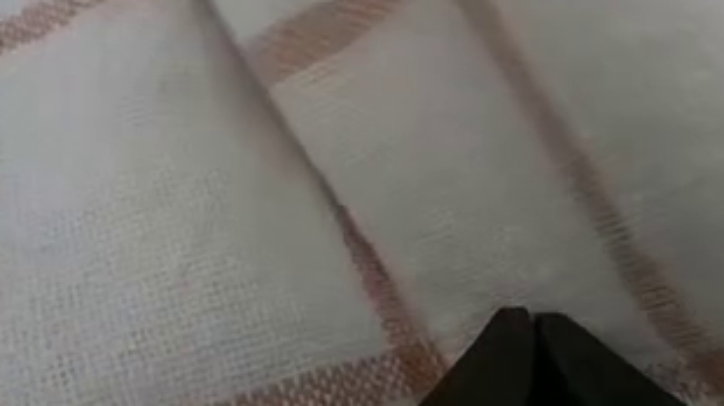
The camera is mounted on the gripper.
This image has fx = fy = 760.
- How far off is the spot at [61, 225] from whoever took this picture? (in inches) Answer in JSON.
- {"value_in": 4.5}
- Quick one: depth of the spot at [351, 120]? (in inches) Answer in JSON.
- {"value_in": 4.5}
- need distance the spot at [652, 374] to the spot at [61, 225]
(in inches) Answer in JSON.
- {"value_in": 3.4}
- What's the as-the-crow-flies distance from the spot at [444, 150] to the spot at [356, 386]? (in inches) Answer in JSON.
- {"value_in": 1.4}
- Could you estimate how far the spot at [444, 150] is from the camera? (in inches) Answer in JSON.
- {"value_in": 4.3}
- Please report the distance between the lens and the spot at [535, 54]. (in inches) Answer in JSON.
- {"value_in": 4.1}
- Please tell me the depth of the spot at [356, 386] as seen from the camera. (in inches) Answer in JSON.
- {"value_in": 4.2}
